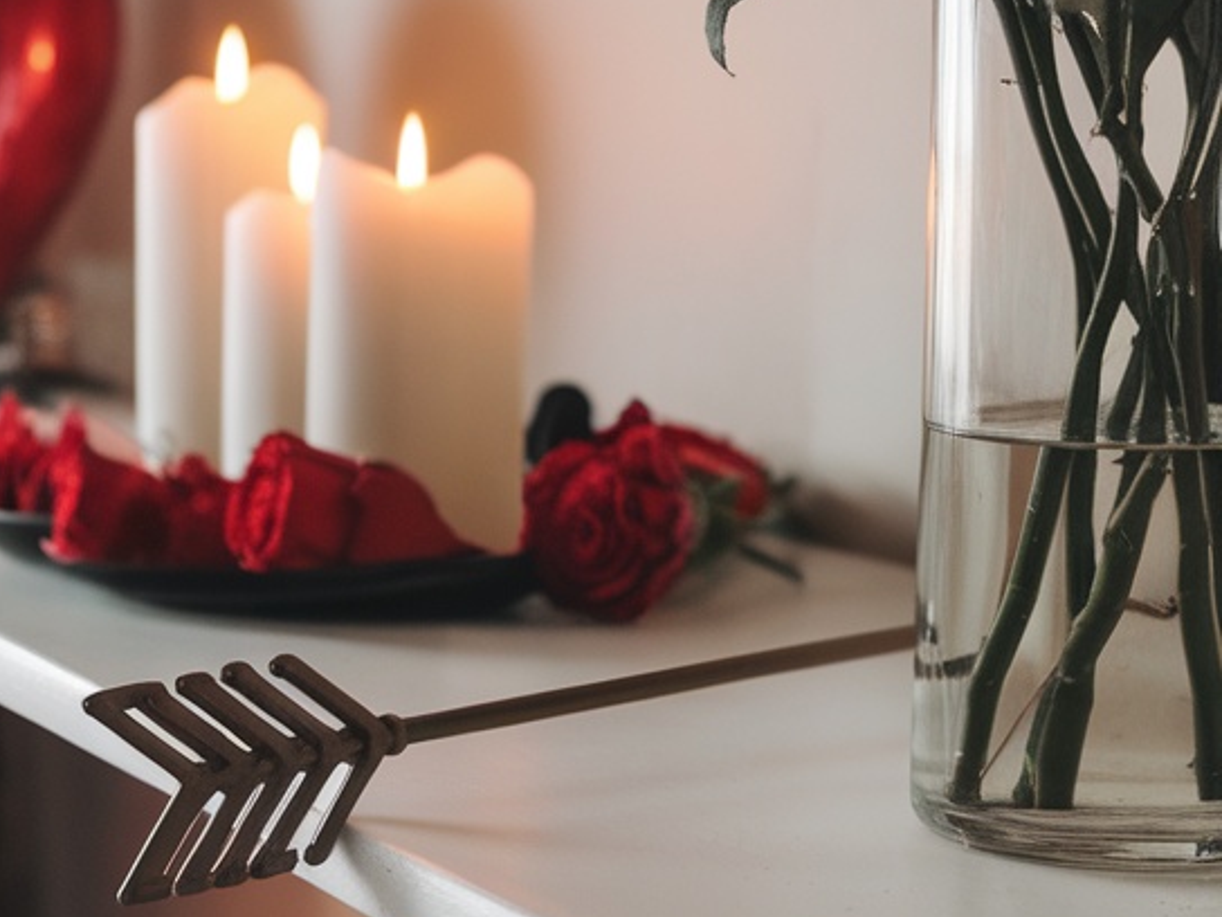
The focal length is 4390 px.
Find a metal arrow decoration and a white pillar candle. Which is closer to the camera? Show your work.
Metal arrow decoration: at (335, 747), depth ~ 102.4 cm
White pillar candle: at (189, 228), depth ~ 136.0 cm
Depths: 102.4 < 136.0
Closer: metal arrow decoration
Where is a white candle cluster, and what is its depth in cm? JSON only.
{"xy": [326, 295], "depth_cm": 124.1}
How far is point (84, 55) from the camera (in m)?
1.700
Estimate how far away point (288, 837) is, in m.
1.016
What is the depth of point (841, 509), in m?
1.337
